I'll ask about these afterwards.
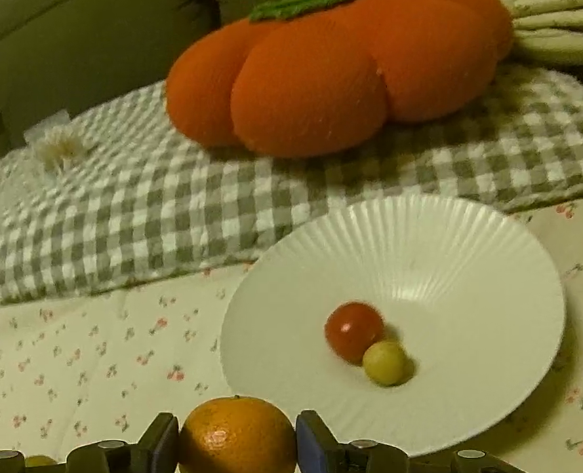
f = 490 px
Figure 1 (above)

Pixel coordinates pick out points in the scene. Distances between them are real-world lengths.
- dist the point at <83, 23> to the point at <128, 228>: 65.3 cm
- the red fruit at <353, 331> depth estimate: 28.6 cm
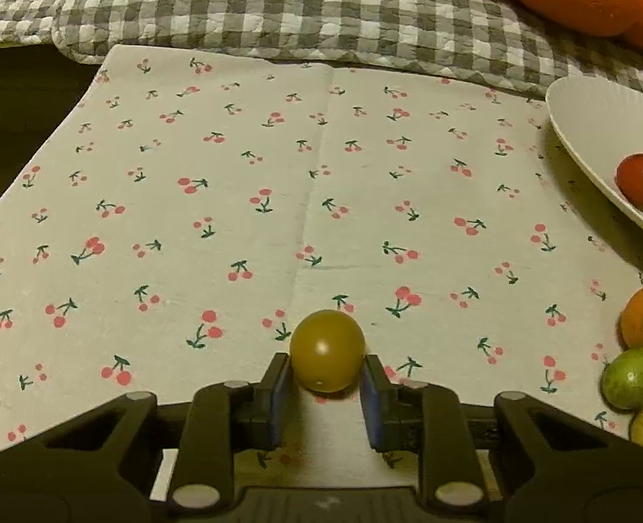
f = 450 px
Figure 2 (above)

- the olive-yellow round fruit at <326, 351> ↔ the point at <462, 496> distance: 8.7 cm
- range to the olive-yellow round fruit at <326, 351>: 14.5 cm
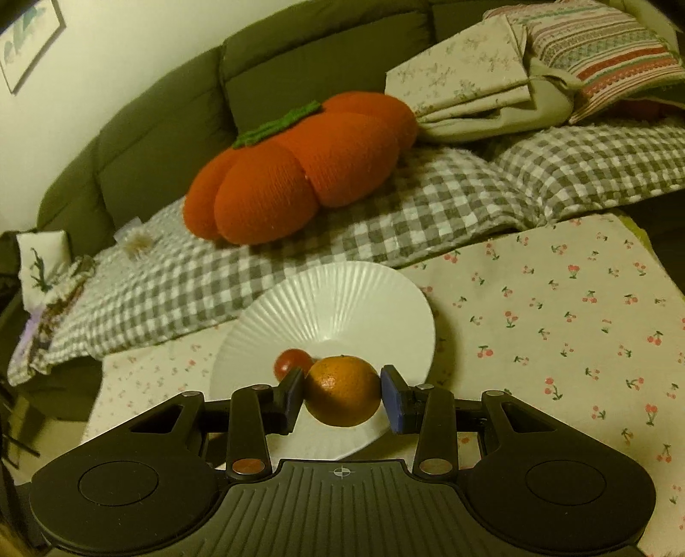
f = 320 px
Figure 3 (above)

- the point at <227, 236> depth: 36.0 cm
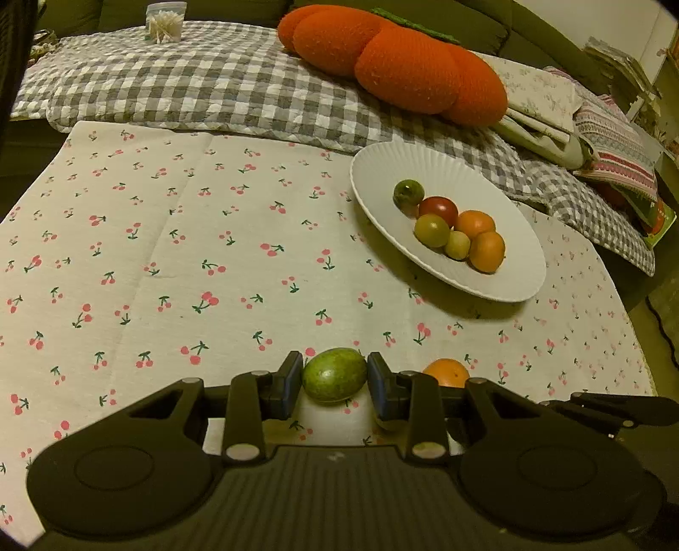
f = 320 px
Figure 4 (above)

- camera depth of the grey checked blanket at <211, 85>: 28.5 cm
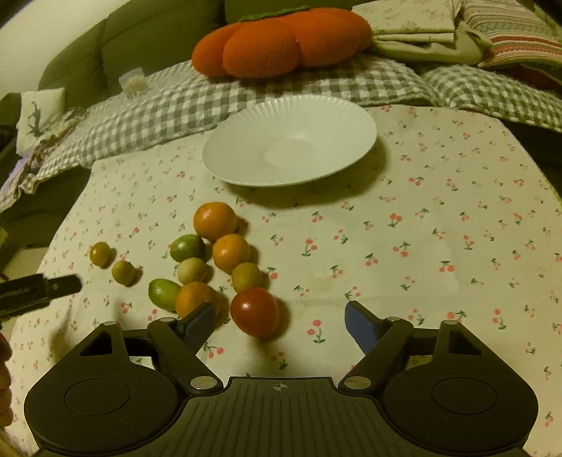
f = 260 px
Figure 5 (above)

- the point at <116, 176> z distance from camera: 41.2 cm
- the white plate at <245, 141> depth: 33.3 cm
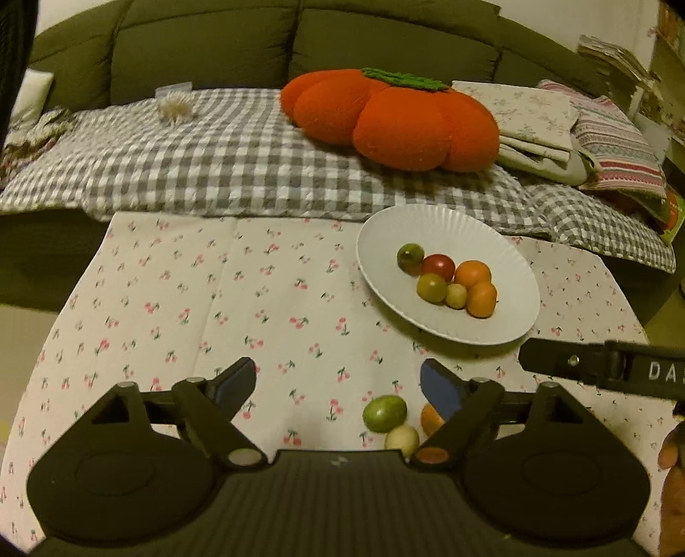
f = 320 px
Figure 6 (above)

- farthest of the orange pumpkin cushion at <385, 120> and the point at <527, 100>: the point at <527, 100>
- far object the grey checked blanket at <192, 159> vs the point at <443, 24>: the point at <443, 24>
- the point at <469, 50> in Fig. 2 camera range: 31.5 cm
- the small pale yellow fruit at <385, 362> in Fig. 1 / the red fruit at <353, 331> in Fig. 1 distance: 2.9 cm
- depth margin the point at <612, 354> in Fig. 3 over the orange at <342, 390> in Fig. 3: 6.4 cm
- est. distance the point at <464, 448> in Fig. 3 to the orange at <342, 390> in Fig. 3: 12.1 cm
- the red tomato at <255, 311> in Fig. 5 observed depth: 17.4 cm
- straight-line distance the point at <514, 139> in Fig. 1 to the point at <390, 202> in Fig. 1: 12.9 cm
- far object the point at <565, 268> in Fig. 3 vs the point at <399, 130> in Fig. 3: the point at <399, 130> in Fig. 3
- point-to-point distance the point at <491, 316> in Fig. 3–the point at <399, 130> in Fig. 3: 24.7 cm
